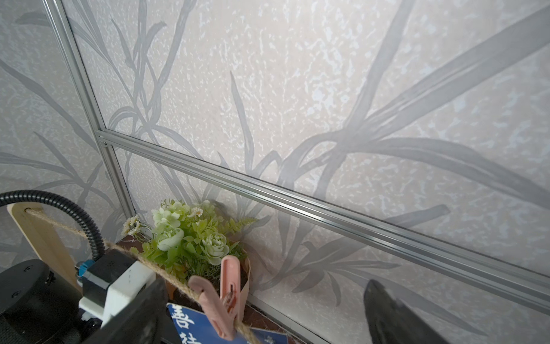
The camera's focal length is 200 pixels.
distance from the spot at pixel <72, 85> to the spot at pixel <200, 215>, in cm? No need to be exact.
59 cm
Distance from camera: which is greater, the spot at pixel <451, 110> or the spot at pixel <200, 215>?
the spot at pixel <200, 215>
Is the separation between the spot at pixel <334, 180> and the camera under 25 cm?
no
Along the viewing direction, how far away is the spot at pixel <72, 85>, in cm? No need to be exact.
59 cm
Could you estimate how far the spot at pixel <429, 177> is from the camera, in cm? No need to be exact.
30 cm
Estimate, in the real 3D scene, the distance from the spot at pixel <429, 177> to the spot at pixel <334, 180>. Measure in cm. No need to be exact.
13 cm
